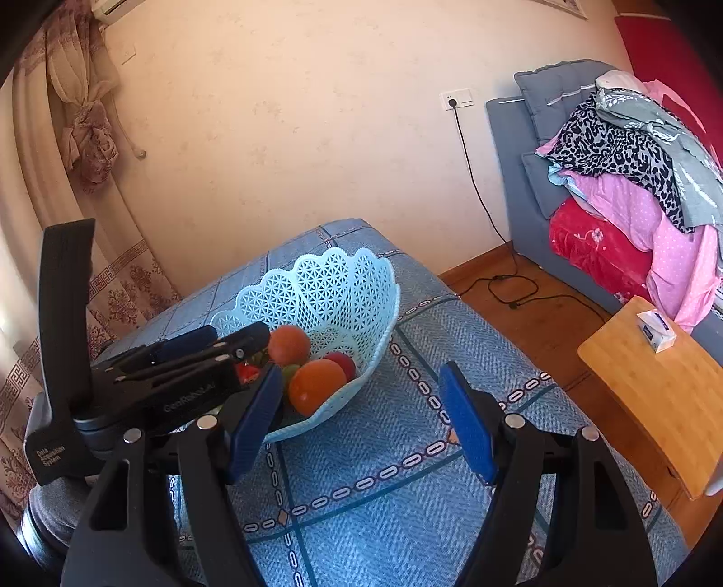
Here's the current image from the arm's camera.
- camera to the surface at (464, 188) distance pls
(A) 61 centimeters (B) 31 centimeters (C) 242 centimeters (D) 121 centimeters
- (D)
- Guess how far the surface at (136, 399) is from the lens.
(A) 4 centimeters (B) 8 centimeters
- (B)
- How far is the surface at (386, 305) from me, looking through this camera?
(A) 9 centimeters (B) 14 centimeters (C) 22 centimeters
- (C)
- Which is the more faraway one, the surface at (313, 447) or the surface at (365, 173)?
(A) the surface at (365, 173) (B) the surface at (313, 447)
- (A)
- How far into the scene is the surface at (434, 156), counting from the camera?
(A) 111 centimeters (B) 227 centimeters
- (A)
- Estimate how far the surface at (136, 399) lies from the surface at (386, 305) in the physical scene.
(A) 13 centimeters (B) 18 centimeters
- (B)
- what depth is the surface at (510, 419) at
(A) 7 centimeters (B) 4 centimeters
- (A)
